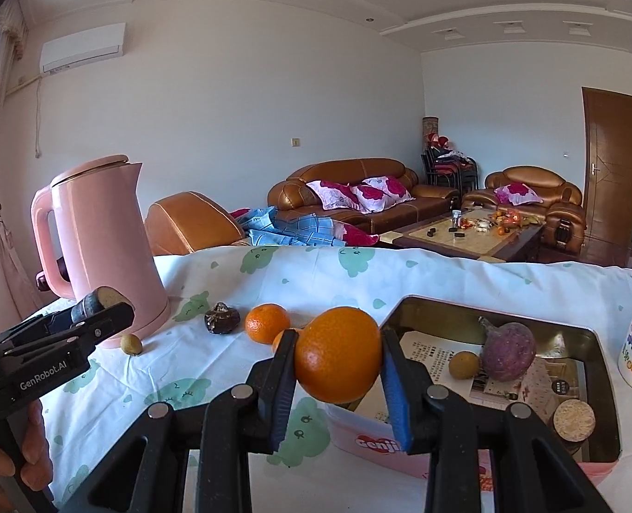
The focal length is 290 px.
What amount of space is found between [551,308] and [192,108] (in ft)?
8.825

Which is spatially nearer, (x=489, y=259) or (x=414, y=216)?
(x=489, y=259)

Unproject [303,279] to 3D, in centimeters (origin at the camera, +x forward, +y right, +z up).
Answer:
(34.4, -1.6, -2.8)

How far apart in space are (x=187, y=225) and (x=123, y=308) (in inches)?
45.30

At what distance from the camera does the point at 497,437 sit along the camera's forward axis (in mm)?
56

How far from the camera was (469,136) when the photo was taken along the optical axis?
3571 mm

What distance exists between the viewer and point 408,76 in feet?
11.883

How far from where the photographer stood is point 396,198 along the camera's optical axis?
9.249ft

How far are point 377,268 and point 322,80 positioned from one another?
3218 mm

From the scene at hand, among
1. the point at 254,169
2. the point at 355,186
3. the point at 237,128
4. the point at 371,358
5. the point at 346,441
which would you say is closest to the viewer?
the point at 371,358

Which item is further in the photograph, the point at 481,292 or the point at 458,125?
the point at 458,125

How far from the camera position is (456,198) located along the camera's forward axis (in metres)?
3.176

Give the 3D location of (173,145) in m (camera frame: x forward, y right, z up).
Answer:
(2.087, -1.237, 0.952)

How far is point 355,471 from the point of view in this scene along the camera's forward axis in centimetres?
14.5

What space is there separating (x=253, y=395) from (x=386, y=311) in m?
0.238

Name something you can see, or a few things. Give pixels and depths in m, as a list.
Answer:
- purple fruit (507,351): 0.172 m
- small tan fruit (131,344): 0.268 m
- tall kettle (98,242): 0.263 m
- dark brown fruit (221,318): 0.308 m
- pink tin box (572,345): 0.172 m

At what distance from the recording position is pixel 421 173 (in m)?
4.043

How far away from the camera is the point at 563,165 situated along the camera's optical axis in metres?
2.565
